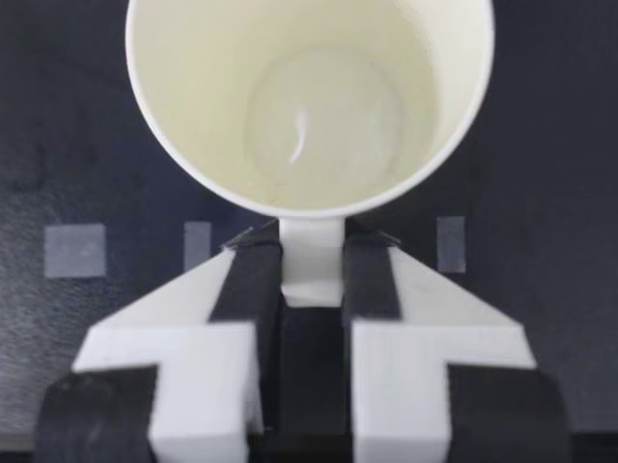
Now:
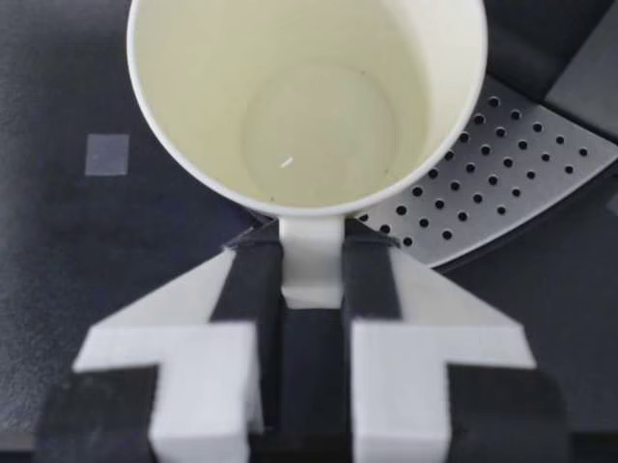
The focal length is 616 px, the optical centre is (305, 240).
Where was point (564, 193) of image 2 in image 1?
out of view
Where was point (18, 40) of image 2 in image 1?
out of view
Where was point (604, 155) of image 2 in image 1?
out of view
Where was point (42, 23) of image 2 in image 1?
out of view
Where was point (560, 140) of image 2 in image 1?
out of view
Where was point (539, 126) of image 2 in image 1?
out of view
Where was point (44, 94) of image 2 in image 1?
out of view
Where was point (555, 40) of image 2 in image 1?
out of view
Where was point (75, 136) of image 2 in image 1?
out of view
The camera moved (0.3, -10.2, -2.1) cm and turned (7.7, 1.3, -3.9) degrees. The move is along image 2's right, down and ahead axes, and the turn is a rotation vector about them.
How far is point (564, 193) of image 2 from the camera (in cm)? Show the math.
In image 1: out of view, so can't triangulate
Depth ≈ 22.1 cm
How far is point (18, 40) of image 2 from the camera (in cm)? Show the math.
In image 1: out of view, so can't triangulate
Depth ≈ 28.2 cm
